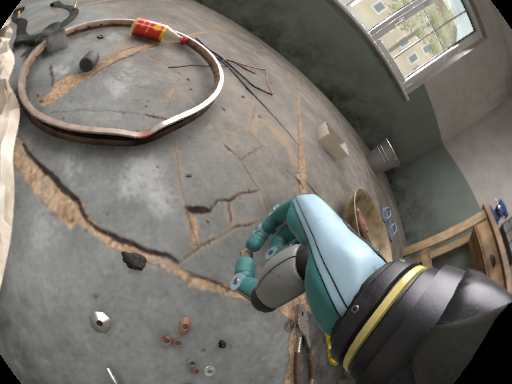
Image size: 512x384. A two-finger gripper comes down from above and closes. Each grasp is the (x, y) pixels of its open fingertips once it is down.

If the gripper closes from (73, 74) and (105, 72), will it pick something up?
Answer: No

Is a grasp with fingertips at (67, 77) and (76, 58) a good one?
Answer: No

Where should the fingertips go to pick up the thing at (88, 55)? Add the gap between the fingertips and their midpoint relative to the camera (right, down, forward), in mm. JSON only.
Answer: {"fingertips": [[75, 66], [103, 63]], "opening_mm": 67, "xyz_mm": [-350, -266, 198]}

